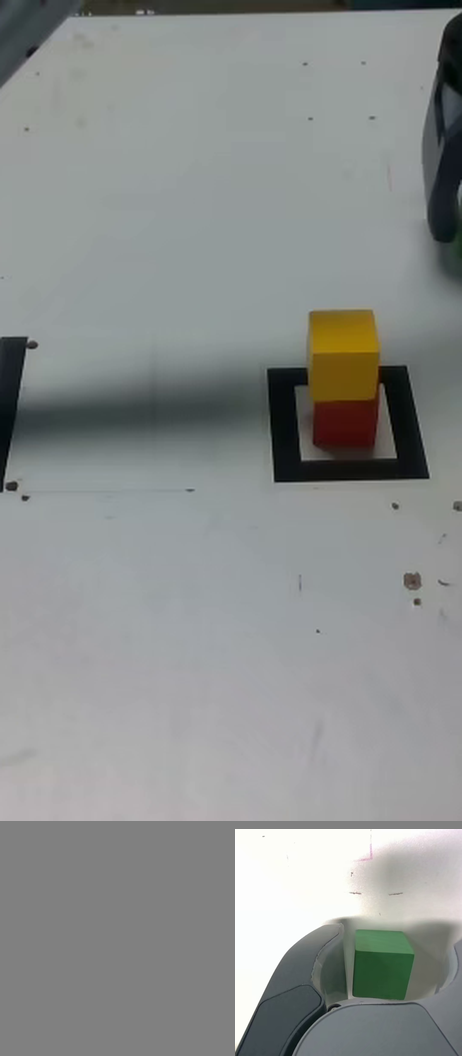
- How much distance separates the camera from the point at <348, 838> in centimetres?
- 12.4 centimetres.
- What is the depth value of the green cube at pixel <383, 970> in centimetres?
- 11.8 centimetres.
- Answer this for the image: the point at <306, 988> closer to the camera than the point at <459, 1026>? (yes/no)
- No.
- depth check: the point at <274, 1001> vs the point at <301, 894>, which is farther
- The point at <301, 894>.
- Can you tell me whether the point at <264, 854> or the point at <327, 1041> is closer to the camera?
- The point at <327, 1041>.
- Please give distance of the point at <306, 988> from the green cube at pixel <383, 970>. In centimetres, please.
- 6.0 centimetres.
